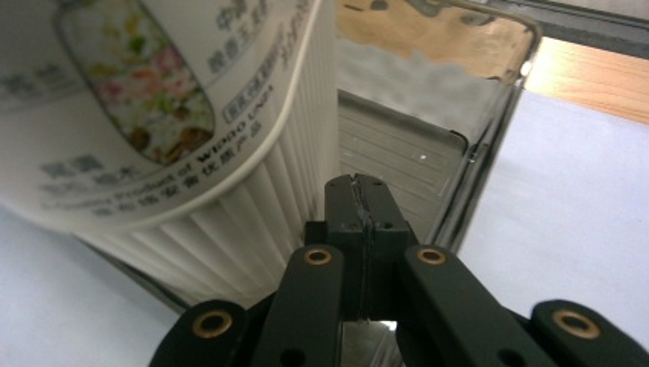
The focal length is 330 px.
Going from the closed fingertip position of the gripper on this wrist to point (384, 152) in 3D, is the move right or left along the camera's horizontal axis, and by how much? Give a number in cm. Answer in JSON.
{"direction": "right", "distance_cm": 2.6}

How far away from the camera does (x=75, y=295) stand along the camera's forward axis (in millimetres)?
160

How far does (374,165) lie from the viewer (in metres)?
0.19

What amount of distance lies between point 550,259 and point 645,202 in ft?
0.21

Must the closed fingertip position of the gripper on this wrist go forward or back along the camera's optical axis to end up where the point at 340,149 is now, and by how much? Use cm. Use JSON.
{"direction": "forward", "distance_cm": 8.3}

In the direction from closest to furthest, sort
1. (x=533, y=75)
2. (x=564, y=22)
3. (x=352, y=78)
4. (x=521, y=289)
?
(x=521, y=289), (x=352, y=78), (x=533, y=75), (x=564, y=22)

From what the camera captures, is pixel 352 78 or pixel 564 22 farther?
pixel 564 22

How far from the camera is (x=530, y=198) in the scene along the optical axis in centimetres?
17.3

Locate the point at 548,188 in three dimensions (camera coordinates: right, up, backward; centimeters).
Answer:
(11.9, -0.3, -17.5)

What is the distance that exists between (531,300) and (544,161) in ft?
0.26

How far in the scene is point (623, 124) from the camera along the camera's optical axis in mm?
193

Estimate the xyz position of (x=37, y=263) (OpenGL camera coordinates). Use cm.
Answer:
(-14.7, -4.2, -17.0)

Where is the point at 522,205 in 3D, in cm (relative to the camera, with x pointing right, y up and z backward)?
(10.3, -1.2, -17.1)

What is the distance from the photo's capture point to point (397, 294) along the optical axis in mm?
78

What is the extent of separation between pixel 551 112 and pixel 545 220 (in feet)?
0.25

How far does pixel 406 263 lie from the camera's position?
0.07 metres

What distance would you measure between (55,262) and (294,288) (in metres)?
0.17

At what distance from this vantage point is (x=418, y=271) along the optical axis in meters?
0.07

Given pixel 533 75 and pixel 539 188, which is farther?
pixel 533 75

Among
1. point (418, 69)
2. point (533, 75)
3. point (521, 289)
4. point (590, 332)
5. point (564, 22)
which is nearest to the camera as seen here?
point (590, 332)

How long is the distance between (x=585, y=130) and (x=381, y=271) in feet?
0.61

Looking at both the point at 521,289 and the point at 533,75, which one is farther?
the point at 533,75

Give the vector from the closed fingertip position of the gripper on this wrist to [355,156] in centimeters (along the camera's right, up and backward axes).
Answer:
(1.0, 2.2, -8.0)

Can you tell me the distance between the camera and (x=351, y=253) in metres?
0.08

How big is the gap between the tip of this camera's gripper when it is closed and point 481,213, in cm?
9.3

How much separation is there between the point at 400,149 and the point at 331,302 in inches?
5.79

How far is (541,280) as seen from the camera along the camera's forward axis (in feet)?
0.50
